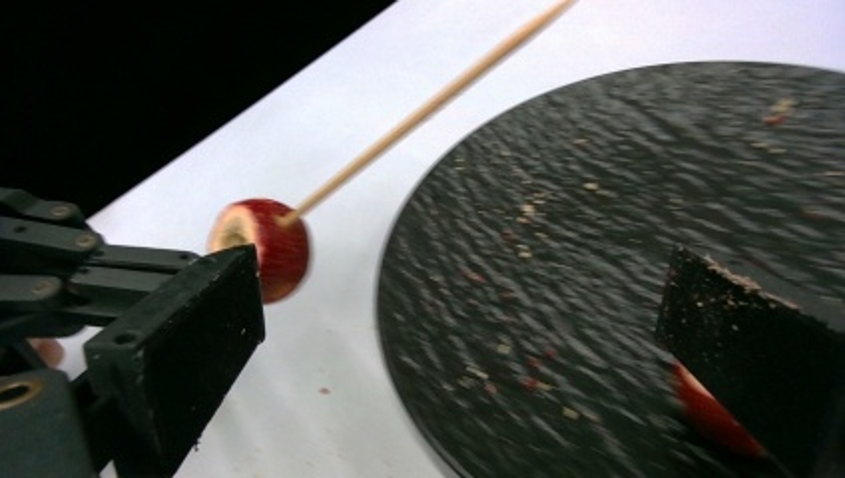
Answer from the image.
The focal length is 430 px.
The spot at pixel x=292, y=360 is 0 millimetres above the table.
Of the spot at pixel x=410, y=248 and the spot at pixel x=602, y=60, the spot at pixel x=602, y=60 is lower.
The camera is 158 millimetres above the table.
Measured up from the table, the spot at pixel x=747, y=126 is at 17 millimetres.
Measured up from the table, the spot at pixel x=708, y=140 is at 15 millimetres.
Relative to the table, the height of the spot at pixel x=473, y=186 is 18 millimetres.
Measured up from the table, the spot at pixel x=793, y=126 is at 18 millimetres.
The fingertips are 73 millimetres off the table.
